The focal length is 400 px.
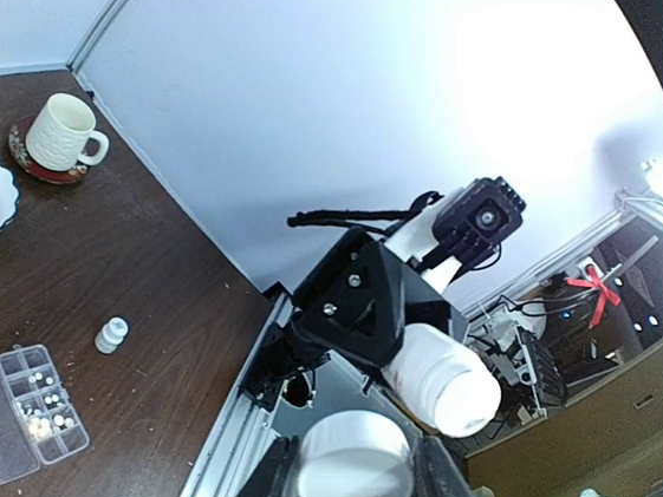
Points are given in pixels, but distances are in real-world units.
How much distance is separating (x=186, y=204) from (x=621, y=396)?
115.46 inches

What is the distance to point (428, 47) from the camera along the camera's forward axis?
2.109ft

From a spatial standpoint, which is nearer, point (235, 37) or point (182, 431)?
point (182, 431)

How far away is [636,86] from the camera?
0.583m

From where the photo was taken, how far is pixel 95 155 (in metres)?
0.579

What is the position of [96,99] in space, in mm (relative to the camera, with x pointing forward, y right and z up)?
(771, -547, 343)

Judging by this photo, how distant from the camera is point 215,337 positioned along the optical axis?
0.637 meters

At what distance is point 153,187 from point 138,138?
6.24 inches

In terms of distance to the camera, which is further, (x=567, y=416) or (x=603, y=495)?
(x=567, y=416)

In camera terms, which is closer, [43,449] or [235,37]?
[43,449]

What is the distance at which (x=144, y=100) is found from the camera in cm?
76.1

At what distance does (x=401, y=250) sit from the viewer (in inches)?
9.85

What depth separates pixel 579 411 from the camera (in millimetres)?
2342

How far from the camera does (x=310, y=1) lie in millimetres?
640

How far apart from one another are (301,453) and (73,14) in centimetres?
89.8

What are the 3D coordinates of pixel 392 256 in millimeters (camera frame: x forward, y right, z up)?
(215, 33, -4)

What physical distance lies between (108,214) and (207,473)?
1.421 feet

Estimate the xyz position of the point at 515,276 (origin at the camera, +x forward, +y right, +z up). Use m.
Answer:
(0.781, 0.390, -0.060)

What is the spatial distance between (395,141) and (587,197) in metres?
0.416

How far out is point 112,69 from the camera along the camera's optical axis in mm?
742

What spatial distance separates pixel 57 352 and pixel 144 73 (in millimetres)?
610

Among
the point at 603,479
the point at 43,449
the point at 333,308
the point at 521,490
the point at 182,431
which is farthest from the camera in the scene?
the point at 521,490

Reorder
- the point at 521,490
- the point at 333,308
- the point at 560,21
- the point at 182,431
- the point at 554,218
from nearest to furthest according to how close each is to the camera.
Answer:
the point at 333,308 < the point at 182,431 < the point at 560,21 < the point at 554,218 < the point at 521,490
